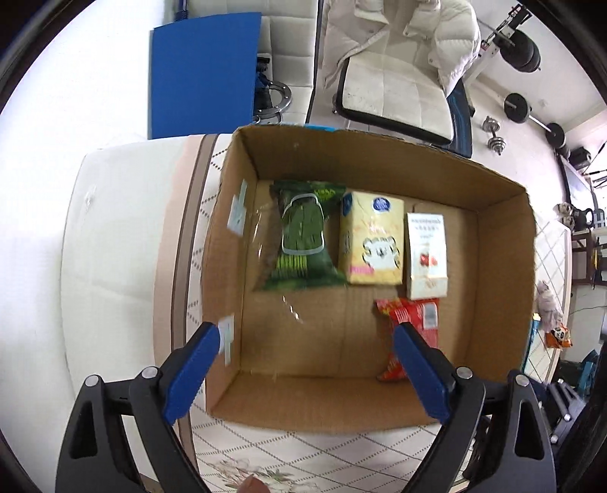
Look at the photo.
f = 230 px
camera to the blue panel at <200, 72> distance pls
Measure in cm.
40.1 centimeters
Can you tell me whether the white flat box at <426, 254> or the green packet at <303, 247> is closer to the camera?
the green packet
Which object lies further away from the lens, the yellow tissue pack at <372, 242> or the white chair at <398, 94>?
the white chair
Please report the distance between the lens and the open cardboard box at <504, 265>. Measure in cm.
21.7 centimeters
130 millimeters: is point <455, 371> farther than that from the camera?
no
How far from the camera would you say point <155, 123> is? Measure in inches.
18.1 inches
